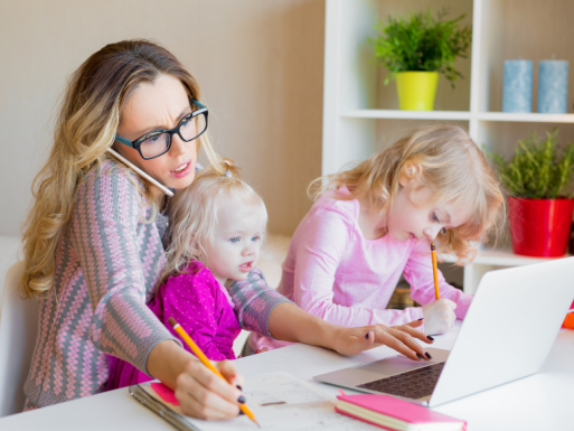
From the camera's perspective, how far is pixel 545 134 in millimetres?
2302

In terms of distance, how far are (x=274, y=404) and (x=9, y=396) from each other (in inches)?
25.6

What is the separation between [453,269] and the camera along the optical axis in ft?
7.58

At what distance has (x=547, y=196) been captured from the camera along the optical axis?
204 cm

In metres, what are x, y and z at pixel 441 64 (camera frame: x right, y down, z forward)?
(0.50, -0.49, 2.17)

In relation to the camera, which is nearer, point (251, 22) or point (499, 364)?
point (499, 364)

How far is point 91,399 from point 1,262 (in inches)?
73.0

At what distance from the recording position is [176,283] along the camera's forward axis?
1.19 meters

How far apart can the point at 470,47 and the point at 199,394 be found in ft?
6.33

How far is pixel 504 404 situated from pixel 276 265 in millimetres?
1559

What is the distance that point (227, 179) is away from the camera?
1345mm

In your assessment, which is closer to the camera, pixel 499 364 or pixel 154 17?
pixel 499 364

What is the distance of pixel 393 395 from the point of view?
2.78ft

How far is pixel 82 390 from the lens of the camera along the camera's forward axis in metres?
1.15

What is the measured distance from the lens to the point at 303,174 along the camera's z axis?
8.34ft

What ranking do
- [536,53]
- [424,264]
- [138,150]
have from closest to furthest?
[138,150]
[424,264]
[536,53]

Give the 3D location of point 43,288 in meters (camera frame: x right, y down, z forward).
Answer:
(-0.43, 0.13, 1.17)

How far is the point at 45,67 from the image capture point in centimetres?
275

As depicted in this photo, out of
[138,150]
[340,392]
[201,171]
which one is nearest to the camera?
[340,392]

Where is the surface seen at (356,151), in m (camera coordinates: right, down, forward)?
(0.24, -0.22, 2.33)

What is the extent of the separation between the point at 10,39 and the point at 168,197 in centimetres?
185

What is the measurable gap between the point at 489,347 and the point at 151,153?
2.08 feet
